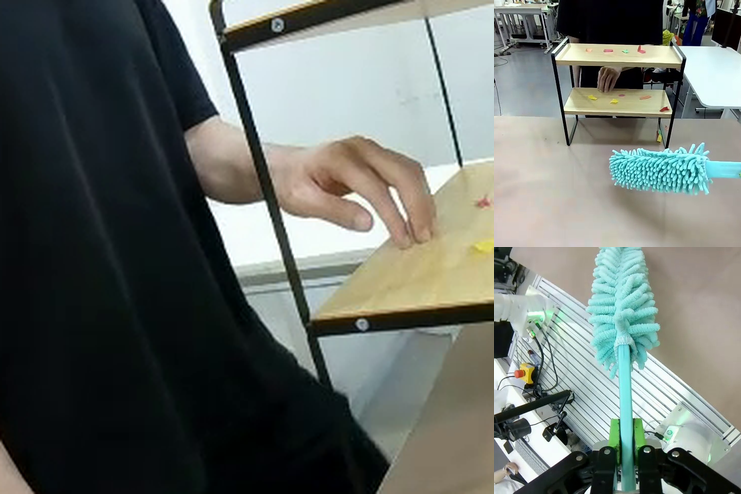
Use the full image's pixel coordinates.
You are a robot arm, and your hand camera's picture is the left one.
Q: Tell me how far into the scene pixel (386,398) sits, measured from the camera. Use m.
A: 2.381 metres
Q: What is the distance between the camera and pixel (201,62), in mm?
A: 2060 millimetres
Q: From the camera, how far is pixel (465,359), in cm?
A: 66.2 centimetres
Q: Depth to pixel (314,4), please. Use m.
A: 0.390 metres
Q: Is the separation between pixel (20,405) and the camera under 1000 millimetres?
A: yes
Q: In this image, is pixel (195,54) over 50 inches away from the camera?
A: yes
